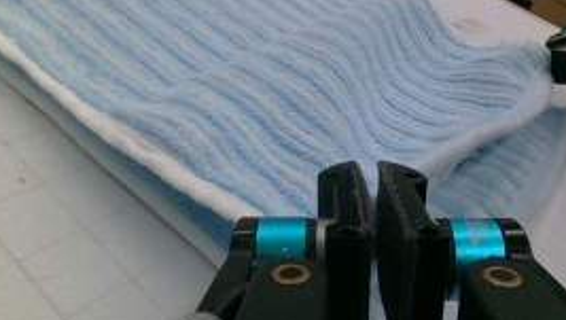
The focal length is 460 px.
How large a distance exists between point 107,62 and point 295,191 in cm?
10.3

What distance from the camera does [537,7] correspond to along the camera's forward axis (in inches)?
108.53

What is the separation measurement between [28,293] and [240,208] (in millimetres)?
61

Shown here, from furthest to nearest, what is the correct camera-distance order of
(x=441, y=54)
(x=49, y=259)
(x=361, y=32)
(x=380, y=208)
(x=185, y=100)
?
(x=441, y=54), (x=361, y=32), (x=185, y=100), (x=49, y=259), (x=380, y=208)

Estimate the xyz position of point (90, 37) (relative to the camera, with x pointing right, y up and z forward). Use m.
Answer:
(-0.086, 0.055, 0.217)

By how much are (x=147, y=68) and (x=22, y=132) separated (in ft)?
0.195

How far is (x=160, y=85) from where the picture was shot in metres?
0.204

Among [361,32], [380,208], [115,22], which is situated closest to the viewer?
[380,208]

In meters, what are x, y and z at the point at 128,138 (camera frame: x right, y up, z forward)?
(-0.051, 0.007, 0.158)

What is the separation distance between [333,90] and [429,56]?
0.100 metres

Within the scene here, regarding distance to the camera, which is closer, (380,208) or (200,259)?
(380,208)

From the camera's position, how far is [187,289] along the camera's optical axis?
0.458 ft

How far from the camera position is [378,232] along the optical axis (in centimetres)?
9.5

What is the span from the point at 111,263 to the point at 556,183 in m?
0.224

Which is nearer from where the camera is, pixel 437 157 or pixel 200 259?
pixel 200 259

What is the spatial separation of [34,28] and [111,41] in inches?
1.18

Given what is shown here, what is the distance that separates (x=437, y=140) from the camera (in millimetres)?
225

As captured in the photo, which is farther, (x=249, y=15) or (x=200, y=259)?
(x=249, y=15)

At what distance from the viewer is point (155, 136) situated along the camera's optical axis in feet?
0.553

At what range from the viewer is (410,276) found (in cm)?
7.5

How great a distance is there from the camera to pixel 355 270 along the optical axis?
0.079 m

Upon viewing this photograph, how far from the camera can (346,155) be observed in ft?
0.645

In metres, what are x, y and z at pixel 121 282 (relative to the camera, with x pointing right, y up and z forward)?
(-0.046, -0.036, 0.136)
